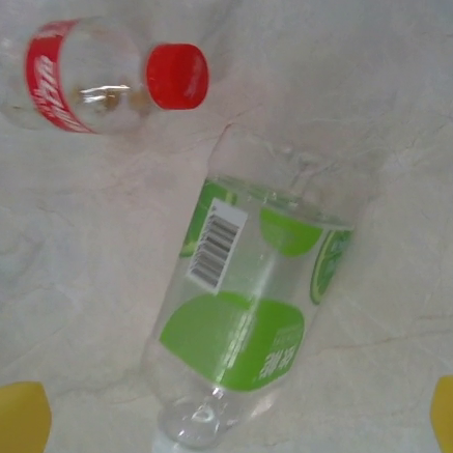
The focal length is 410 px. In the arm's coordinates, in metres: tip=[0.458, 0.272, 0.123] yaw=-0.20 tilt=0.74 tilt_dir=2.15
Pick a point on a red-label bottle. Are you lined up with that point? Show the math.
Red-label bottle: pixel (71, 79)
Going straight down, the gripper lands at: (366, 330)
Offset right in the picture ≈ -0.126 m
Offset up in the picture ≈ 0.125 m
Picture right, in the arm's axes = (cos(yaw), sin(yaw)) = (cos(-0.20), sin(-0.20)) = (0.980, -0.199)
Picture up, in the arm's axes = (-sin(yaw), cos(yaw)) = (0.199, 0.980)
Move = offset right × picture right + offset up × picture up = -0.126 × (0.980, -0.199) + 0.125 × (0.199, 0.980) = (-0.099, 0.148) m
Goal = tip + move = (0.458, 0.272) + (-0.099, 0.148) = (0.359, 0.420) m
Distance to move = √((-0.099)² + 0.148²) = 0.178 m
Lined up (within 0.02 m)? 0.178 ≥ 0.02, so no
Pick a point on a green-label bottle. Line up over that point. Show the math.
Green-label bottle: pixel (243, 317)
Going straight down, the gripper lands at: (366, 330)
Offset right in the picture ≈ -0.031 m
Offset up in the picture ≈ 0.011 m
Picture right, in the arm's axes = (cos(yaw), sin(yaw)) = (cos(-0.20), sin(-0.20)) = (0.980, -0.199)
Picture up, in the arm's axes = (-sin(yaw), cos(yaw)) = (0.199, 0.980)
Move = offset right × picture right + offset up × picture up = -0.031 × (0.980, -0.199) + 0.011 × (0.199, 0.980) = (-0.028, 0.017) m
Goal = tip + move = (0.458, 0.272) + (-0.028, 0.017) = (0.430, 0.289) m
Distance to move = √((-0.028)² + 0.017²) = 0.033 m
Already lined up (within 0.02 m)? 0.033 ≥ 0.02, so no
